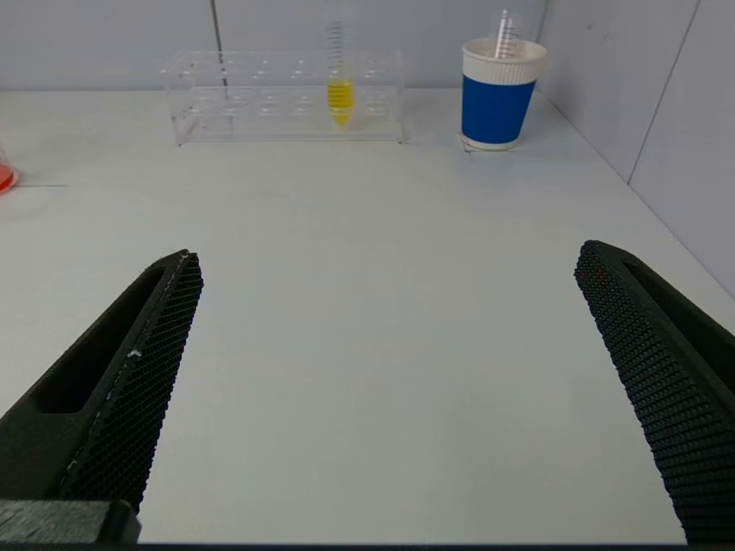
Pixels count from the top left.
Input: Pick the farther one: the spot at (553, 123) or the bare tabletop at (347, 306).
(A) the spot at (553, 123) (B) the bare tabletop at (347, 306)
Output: (A) the spot at (553, 123)
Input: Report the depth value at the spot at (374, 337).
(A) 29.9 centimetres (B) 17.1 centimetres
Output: (A) 29.9 centimetres
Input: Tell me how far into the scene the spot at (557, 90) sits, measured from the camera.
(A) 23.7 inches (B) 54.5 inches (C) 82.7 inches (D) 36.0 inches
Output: (A) 23.7 inches
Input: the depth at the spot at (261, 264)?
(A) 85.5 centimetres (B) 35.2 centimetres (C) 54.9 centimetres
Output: (B) 35.2 centimetres
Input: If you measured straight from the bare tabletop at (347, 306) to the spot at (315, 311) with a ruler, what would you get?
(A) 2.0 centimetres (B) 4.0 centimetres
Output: (A) 2.0 centimetres
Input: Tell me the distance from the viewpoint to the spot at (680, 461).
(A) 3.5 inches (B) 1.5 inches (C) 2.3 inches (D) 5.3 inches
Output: (A) 3.5 inches
